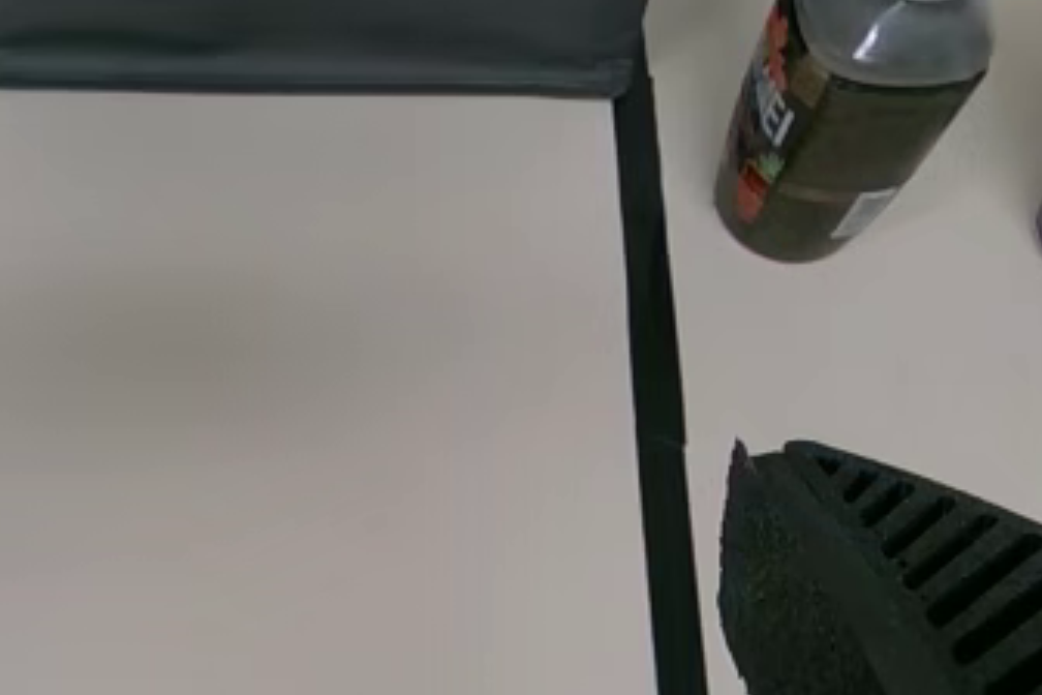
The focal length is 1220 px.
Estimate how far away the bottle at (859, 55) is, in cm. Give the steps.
Real size ≈ 7.3 cm
Edges: (767, 19), (966, 98)
Size in the image = √((966 - 767)² + (98 - 19)²) = 214 px
Depth = focal length × real size / size in the image = 1220 × 7.3 / 214 = 41.6 cm
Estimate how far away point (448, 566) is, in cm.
45.3
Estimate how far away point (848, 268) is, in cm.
51.3
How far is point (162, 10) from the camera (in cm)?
51.1
